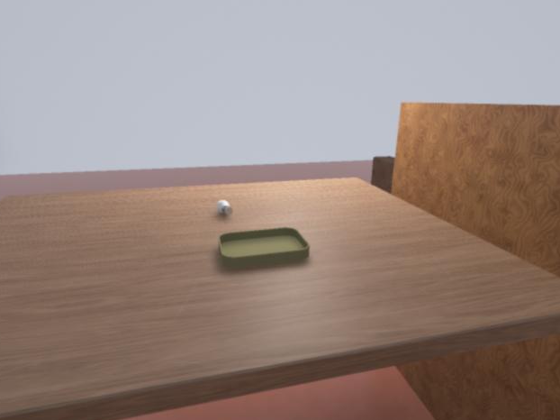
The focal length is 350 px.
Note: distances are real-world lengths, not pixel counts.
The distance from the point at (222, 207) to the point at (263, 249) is 20.2cm.
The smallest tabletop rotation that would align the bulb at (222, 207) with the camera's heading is 29 deg.
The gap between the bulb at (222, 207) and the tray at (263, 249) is 12.9cm.
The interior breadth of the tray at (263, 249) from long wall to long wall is 9.9cm.
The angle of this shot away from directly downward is 73 deg.
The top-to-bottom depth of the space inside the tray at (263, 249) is 1.5cm.
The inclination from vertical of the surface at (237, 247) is 90 deg.
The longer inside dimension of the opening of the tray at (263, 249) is 13.0cm.
